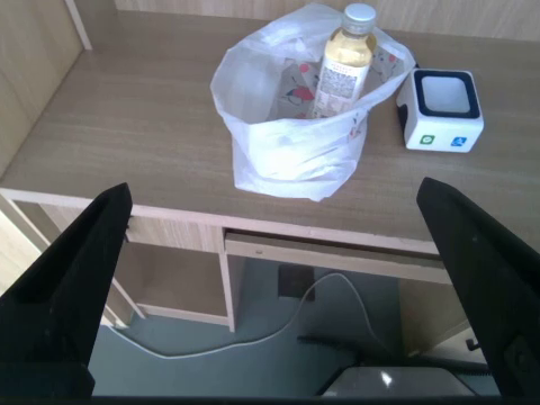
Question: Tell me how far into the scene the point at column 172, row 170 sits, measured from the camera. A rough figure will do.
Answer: Looks like 53 centimeters.

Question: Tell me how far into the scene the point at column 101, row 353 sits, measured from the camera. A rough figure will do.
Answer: Looks like 104 centimeters.

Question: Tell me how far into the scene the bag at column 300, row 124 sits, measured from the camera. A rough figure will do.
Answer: Looks like 44 centimeters.

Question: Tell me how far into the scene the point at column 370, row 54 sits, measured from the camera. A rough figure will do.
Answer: Looks like 49 centimeters.

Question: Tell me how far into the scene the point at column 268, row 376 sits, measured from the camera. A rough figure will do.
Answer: Looks like 103 centimeters.

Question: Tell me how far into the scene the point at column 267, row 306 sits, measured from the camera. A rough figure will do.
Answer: Looks like 114 centimeters.

